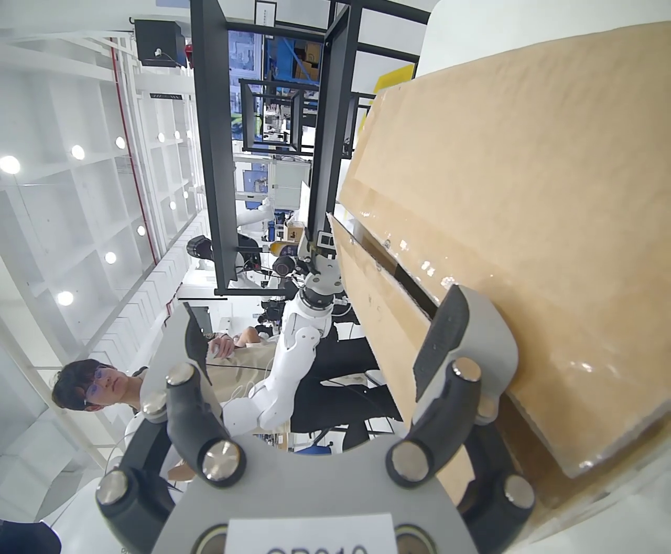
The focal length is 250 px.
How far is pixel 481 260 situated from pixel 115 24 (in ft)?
15.663

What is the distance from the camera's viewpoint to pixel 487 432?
7.5cm

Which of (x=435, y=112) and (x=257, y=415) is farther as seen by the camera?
(x=257, y=415)

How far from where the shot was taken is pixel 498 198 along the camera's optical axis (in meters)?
0.101

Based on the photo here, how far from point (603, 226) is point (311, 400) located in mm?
1031

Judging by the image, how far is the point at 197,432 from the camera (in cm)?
6.2

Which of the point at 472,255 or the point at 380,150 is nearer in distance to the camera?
the point at 472,255

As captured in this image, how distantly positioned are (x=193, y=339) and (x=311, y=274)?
33.2 cm

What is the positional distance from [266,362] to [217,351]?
204mm

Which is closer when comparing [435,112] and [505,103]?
[505,103]

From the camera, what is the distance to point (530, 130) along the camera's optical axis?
3.59 inches

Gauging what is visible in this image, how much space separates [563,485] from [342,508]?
7.1cm

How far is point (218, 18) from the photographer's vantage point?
2.010ft

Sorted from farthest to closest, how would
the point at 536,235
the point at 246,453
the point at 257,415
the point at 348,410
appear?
the point at 348,410 > the point at 257,415 > the point at 536,235 > the point at 246,453

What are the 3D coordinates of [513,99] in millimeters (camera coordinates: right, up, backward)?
(77, 73, -99)

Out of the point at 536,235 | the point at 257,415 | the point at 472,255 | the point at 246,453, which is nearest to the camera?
the point at 246,453

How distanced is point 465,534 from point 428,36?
25.32 inches

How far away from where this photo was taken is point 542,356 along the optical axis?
7.7 centimetres

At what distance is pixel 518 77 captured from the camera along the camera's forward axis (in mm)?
98

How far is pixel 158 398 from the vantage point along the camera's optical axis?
0.238 ft

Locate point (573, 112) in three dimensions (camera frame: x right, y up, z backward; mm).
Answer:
(82, 54, -77)

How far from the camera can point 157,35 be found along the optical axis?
111.48 inches

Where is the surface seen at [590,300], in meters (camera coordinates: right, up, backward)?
(0.075, -0.008, -0.068)
